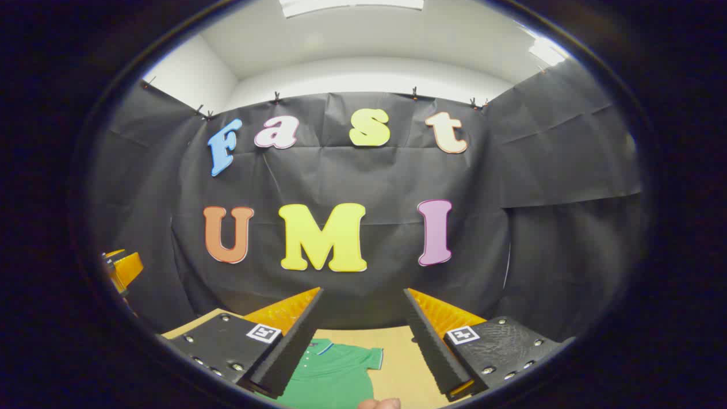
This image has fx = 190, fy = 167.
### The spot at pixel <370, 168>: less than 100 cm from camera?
Yes.

